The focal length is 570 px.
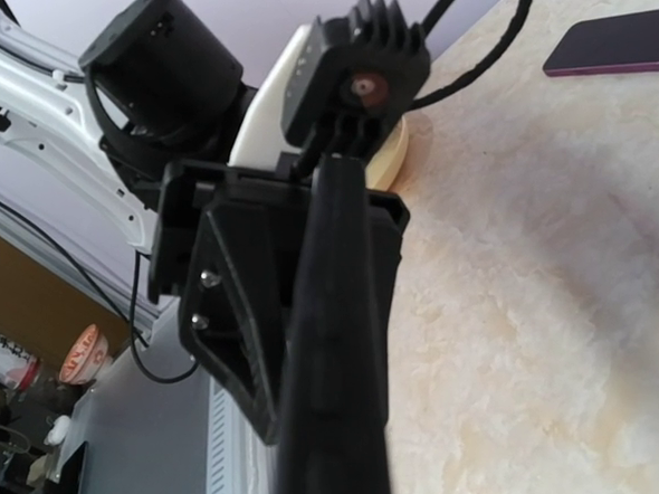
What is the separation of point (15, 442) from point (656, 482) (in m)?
3.615

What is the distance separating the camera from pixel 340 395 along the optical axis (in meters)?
0.063

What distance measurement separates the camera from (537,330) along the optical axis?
0.346 m

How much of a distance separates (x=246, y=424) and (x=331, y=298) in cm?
47.4

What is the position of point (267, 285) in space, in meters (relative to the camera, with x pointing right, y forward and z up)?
(-0.019, 0.178, -0.012)

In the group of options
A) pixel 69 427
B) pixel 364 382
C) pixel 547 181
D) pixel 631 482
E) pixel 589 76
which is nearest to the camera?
pixel 364 382

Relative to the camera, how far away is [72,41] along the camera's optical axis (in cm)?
67.3

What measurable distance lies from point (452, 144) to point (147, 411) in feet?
1.647

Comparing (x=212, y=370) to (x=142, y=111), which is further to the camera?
(x=142, y=111)

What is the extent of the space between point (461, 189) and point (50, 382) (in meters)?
0.825

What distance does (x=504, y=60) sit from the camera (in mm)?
584

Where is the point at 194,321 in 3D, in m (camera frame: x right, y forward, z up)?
(-0.049, 0.205, -0.027)

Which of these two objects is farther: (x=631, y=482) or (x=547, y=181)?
(x=547, y=181)

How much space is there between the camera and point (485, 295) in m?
0.400

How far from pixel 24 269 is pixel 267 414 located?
5.411 feet

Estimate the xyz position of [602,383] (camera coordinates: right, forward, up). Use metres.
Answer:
(0.149, 0.289, -0.075)

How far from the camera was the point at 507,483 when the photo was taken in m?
0.295

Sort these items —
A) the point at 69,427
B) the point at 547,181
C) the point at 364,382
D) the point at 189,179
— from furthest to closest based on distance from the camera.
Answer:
the point at 69,427 → the point at 547,181 → the point at 189,179 → the point at 364,382

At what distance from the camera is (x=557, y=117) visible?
0.457 meters

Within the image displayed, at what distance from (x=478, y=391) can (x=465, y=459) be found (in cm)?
4.6

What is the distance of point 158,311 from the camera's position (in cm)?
90.1

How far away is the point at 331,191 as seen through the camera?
116 millimetres

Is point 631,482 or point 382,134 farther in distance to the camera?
point 631,482
